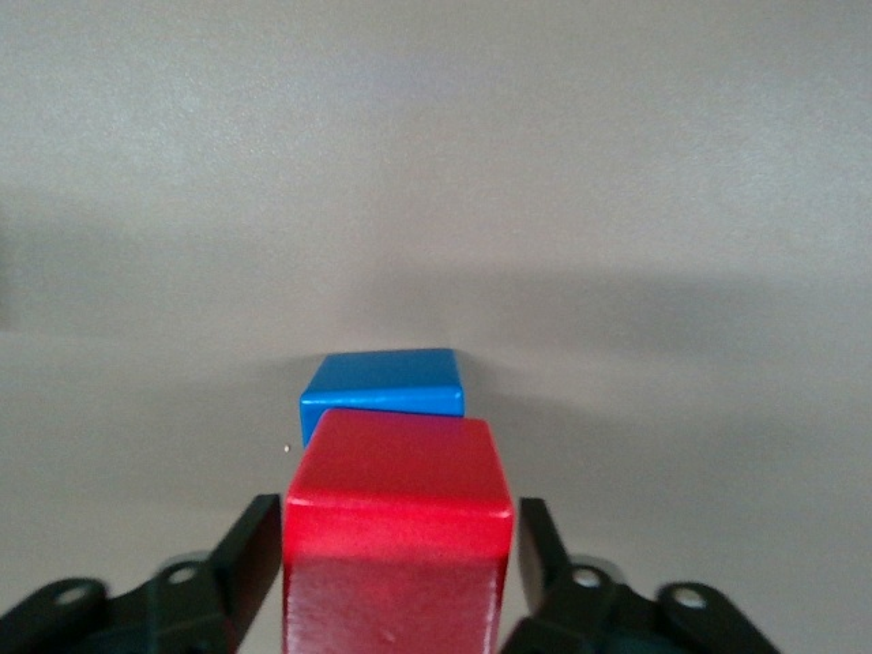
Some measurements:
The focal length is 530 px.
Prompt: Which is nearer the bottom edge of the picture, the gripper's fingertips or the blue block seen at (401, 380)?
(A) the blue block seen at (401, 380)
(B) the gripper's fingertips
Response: B

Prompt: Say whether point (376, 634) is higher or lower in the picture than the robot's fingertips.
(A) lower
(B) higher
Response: A

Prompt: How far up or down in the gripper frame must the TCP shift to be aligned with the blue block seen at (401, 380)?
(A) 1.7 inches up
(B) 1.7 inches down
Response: A

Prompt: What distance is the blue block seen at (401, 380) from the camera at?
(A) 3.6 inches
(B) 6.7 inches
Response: B

